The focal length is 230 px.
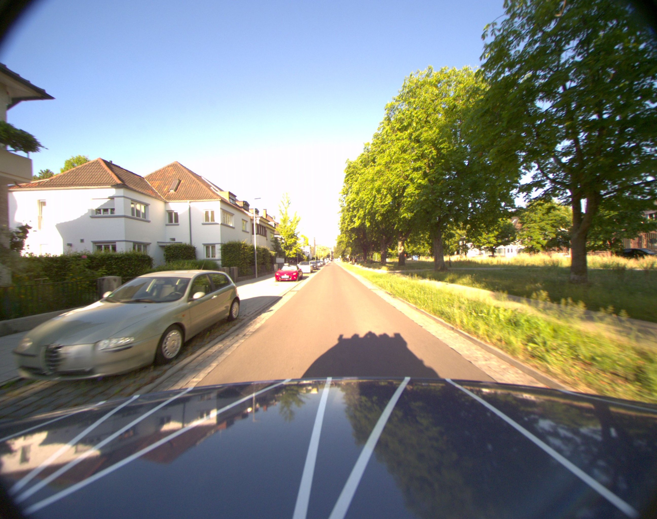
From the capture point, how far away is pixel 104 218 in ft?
52.5

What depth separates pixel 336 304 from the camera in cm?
870

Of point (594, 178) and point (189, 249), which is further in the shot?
point (189, 249)

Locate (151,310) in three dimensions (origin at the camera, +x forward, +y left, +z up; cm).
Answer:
(394, 305, -83)

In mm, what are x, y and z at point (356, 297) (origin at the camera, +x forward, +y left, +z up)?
(10077, -1160, -1558)

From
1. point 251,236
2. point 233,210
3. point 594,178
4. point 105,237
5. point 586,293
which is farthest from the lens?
point 251,236

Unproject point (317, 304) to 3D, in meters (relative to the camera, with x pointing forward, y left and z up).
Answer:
(8.77, 0.48, -1.63)

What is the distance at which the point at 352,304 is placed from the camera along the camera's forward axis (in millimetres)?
8726

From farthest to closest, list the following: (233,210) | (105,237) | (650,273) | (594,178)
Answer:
(233,210) > (105,237) > (650,273) > (594,178)

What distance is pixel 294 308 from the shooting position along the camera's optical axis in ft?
27.1

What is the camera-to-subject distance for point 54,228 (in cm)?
1606

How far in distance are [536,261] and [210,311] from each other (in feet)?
88.9

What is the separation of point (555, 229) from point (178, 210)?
4918 centimetres

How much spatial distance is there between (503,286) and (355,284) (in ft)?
26.2

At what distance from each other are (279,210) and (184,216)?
774 inches

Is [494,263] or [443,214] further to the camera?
[494,263]

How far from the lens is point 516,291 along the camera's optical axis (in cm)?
836

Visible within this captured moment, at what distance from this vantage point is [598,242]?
2701cm

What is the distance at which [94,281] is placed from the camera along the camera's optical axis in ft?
23.8

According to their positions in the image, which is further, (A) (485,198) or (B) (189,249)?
(B) (189,249)

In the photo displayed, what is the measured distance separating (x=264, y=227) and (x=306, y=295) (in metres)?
22.4

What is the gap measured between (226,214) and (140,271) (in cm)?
1129

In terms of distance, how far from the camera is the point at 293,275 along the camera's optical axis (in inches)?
674
